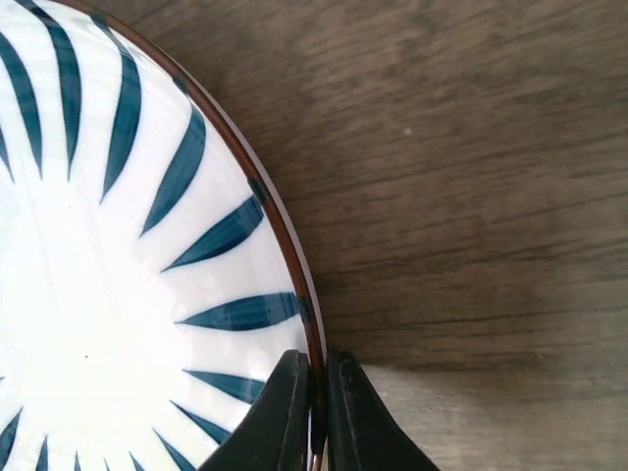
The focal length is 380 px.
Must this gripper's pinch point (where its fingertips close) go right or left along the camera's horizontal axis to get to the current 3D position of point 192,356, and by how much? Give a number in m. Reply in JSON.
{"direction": "left", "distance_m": 0.037}

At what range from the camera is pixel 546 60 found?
0.247ft

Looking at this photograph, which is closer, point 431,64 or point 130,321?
point 431,64

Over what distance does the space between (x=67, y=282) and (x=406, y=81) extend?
0.12 m

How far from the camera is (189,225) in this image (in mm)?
105

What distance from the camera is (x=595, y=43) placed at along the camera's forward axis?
72mm

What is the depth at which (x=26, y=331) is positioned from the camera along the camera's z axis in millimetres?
142

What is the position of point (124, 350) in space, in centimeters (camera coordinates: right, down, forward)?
(-6.1, 3.7, 12.3)

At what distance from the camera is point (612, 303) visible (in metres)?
0.08

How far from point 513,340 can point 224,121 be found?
0.09 m

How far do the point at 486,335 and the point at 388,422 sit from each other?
4.1cm

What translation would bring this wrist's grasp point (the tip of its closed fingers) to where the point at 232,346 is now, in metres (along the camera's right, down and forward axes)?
(-0.024, -0.003, 0.012)

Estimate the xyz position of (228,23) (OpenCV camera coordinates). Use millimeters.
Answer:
(-22, -55, 99)

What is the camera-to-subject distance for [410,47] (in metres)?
0.08

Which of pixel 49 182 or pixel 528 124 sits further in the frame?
pixel 49 182

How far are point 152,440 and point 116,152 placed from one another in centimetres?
9.3

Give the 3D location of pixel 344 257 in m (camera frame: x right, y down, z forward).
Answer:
(0.008, 0.006, 0.098)

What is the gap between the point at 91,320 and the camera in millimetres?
127

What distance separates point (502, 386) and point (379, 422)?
0.05m

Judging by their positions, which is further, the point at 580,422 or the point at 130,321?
the point at 130,321

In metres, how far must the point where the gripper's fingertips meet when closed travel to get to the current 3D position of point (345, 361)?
0.01

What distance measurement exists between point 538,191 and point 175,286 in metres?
0.10

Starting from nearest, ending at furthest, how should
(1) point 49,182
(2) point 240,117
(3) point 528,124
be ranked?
(3) point 528,124 → (2) point 240,117 → (1) point 49,182

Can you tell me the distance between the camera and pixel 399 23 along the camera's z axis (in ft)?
0.28

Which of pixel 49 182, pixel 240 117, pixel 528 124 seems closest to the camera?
pixel 528 124

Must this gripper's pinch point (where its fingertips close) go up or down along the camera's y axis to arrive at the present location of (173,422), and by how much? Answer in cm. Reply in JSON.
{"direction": "down", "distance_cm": 2.5}

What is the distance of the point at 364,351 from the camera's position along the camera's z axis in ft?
0.33
